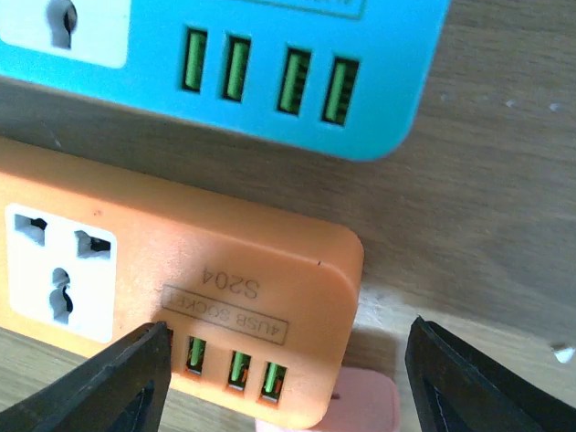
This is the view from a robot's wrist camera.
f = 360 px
**is pixel (22, 384) closer than 40 cm to the camera**
yep

**Which one's nearer, pixel (335, 69) or pixel (140, 171)?**
pixel (335, 69)

**Which has the larger distance to the camera, pixel (325, 124) or pixel (558, 303)?**
pixel (558, 303)

**How far is pixel (452, 338) from where the picture was taken? Use cm.**
7.8 cm

**Would pixel (315, 251) be more than 10 cm from the camera in this shot?**
nope

**So how far is pixel (315, 251) from pixel (558, 303)? Use cm.**
7.4 cm

**Distance between pixel (325, 124) and pixel (335, 69) please
Use cm.**
1.0 cm

**Compute the norm of the vector from pixel (140, 171) to pixel (22, 384). Use cm.**
12.3 cm

